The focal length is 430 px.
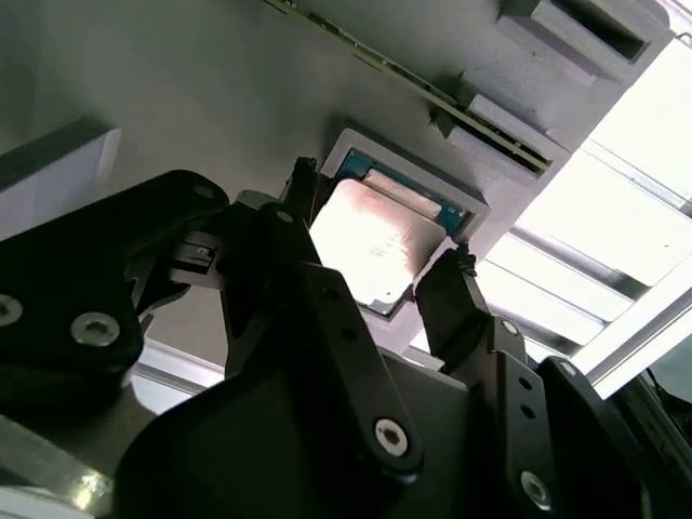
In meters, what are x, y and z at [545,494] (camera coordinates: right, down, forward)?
(0.031, 0.036, 0.065)

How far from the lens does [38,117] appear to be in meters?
0.147

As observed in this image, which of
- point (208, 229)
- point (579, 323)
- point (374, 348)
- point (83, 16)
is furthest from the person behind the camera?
point (579, 323)

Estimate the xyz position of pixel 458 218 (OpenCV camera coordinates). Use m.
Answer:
(0.040, -0.013, 0.150)

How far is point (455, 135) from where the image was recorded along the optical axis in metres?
0.123

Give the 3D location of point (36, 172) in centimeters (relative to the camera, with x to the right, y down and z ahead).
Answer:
(-8.4, -2.3, 11.5)

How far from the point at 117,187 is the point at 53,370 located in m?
0.121

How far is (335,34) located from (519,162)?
6.4 cm

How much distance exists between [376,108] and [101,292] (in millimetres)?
104

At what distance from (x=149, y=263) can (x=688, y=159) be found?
18.2 centimetres

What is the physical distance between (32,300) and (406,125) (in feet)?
0.384

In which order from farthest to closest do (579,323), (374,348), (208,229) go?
(579,323) → (208,229) → (374,348)

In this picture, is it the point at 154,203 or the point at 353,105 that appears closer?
the point at 154,203

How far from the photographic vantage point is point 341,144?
0.137 meters

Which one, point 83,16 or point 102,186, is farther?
point 102,186

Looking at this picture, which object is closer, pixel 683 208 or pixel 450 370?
pixel 450 370

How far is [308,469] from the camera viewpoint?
61mm

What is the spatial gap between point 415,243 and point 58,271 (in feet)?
0.361

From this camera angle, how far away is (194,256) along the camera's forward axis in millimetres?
107

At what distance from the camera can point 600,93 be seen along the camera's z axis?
0.447 ft

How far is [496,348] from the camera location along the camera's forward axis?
104mm

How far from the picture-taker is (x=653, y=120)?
147 mm

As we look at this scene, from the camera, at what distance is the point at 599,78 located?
0.438ft
